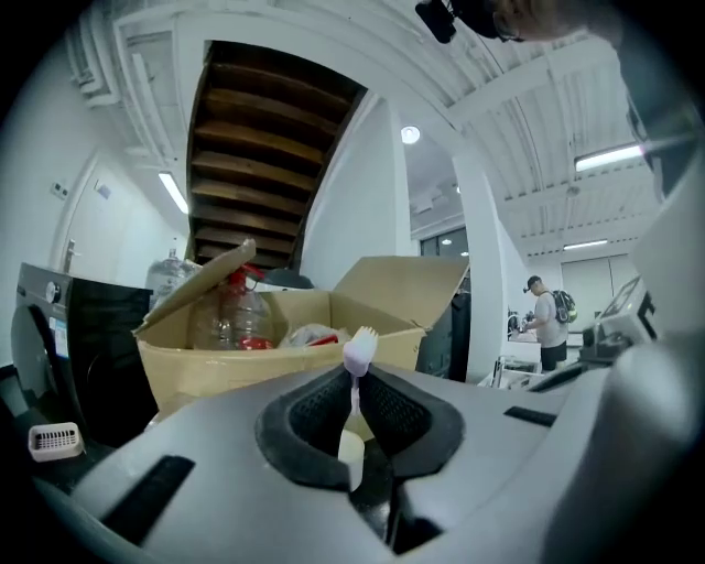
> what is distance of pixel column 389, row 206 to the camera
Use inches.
30 inches or so.
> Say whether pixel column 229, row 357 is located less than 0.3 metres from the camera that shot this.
Yes.
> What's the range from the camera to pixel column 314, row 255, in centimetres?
Around 175 centimetres.
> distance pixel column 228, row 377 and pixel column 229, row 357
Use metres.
Best guess: 0.03 metres.
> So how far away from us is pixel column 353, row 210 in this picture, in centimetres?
The depth is 110 centimetres.
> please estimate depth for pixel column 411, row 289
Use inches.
I'd say 19 inches.
